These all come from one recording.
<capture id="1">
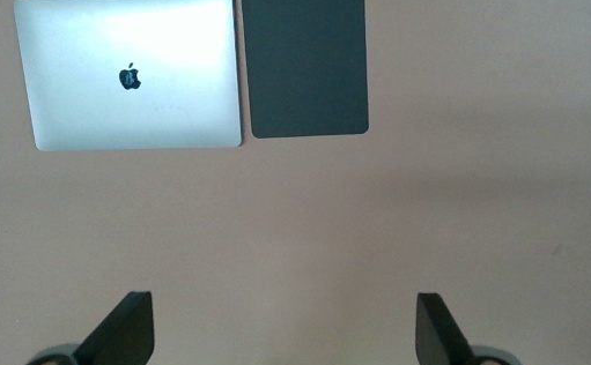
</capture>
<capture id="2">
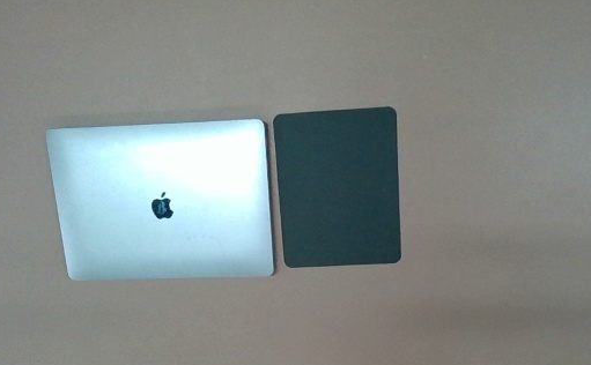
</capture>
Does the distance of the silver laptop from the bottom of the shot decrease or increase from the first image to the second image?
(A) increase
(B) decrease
(B) decrease

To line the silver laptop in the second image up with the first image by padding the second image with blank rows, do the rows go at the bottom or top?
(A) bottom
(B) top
(A) bottom

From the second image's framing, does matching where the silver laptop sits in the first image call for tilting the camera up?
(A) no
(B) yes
(A) no

